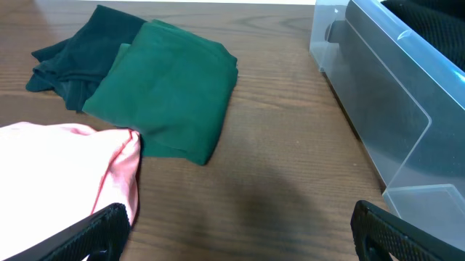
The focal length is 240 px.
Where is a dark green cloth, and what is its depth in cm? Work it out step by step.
Pixel: (162, 95)
Endpoints: (110, 72), (224, 115)
Size in pixels = √((224 − 110)² + (115 − 72)²) = 122 px
True size ≈ 12.6 cm
Depth = focal length × true size / size in pixels = 240 × 12.6 / 122 = 24.8 cm
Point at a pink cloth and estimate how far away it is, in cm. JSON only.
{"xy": [68, 163], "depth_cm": 20.1}
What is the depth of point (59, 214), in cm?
17.4
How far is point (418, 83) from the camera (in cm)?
15.7
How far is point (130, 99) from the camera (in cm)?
22.4
